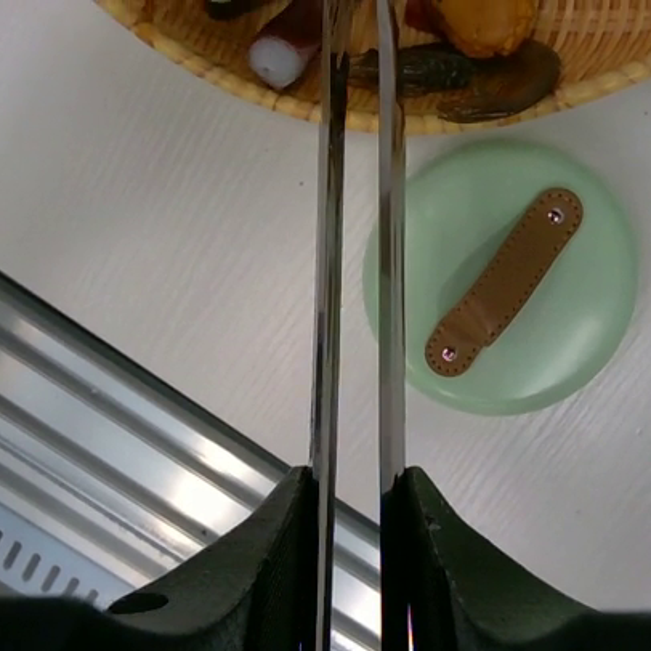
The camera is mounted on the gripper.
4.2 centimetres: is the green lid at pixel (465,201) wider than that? Yes.
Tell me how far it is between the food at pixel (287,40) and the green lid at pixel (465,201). About 8.3 centimetres.
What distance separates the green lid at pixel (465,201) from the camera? Roughly 23.5 centimetres from the viewpoint.
